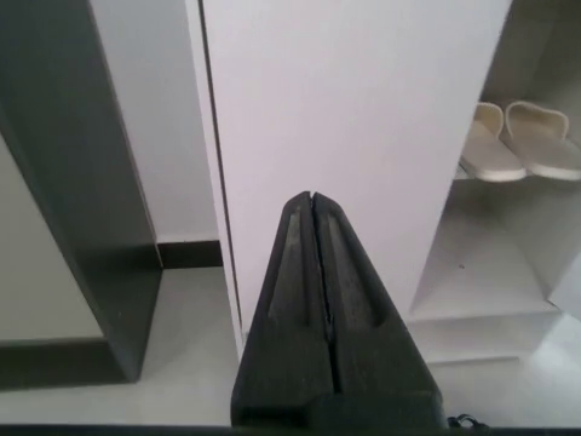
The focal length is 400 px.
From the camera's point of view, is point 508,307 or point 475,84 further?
point 508,307

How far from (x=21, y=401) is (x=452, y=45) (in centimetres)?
72.0

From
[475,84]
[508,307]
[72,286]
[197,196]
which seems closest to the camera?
[475,84]

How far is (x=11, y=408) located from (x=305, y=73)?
2.088ft

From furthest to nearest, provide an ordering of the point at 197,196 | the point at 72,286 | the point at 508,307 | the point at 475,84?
the point at 197,196, the point at 508,307, the point at 72,286, the point at 475,84

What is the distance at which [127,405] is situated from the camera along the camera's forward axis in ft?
1.912

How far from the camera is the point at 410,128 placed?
1.178 ft

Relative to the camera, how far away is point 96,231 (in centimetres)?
48.0

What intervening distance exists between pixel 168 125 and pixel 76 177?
0.202m

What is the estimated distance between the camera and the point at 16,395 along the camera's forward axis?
585mm

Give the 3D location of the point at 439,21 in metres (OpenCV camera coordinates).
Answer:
(0.111, -0.146, 0.301)

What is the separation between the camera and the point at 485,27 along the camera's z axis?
309 mm

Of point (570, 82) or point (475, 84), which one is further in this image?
point (570, 82)

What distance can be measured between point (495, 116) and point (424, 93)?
237 millimetres

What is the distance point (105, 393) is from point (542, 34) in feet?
2.704

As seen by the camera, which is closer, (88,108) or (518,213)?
(88,108)

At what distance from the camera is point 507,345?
63.2 cm

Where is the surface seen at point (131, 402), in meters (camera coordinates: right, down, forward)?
(-0.240, 0.278, 0.586)

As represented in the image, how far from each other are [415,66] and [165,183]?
47.5 centimetres

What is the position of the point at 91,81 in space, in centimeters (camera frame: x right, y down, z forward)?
(-24.5, -16.7, 48.4)

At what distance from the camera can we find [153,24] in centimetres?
51.6

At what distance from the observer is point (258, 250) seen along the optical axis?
0.433 meters

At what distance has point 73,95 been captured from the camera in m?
0.433
